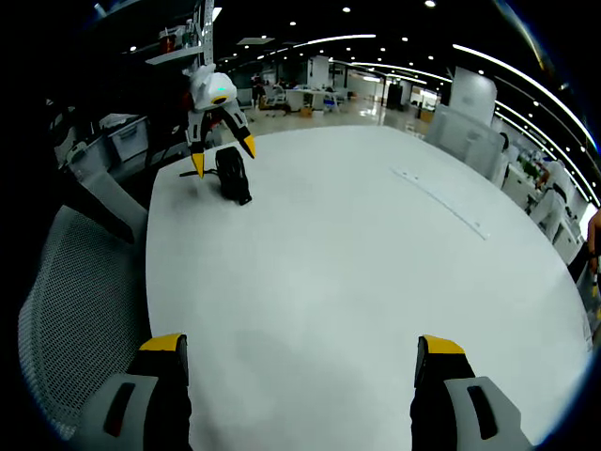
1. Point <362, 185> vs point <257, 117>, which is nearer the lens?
point <362, 185>
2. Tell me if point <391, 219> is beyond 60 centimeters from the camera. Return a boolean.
False
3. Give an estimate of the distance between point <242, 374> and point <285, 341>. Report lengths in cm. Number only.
5.7
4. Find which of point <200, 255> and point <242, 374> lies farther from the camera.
point <200, 255>
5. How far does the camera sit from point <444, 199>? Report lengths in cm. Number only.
38.4
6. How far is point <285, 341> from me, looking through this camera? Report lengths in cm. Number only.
18.4
